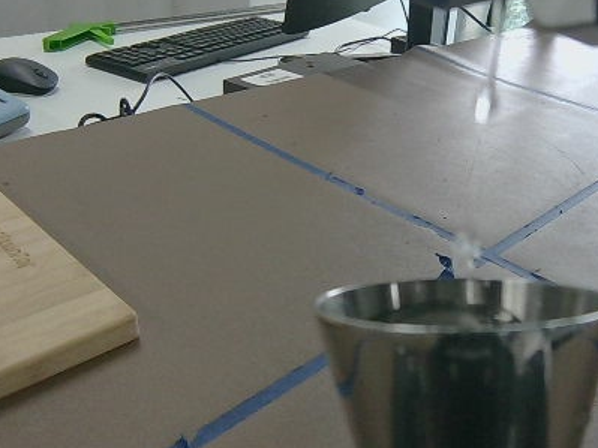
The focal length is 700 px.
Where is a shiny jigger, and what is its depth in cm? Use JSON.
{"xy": [466, 378], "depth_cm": 9.1}
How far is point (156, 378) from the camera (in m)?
0.378
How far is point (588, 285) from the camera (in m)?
0.506
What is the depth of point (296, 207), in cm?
56.8
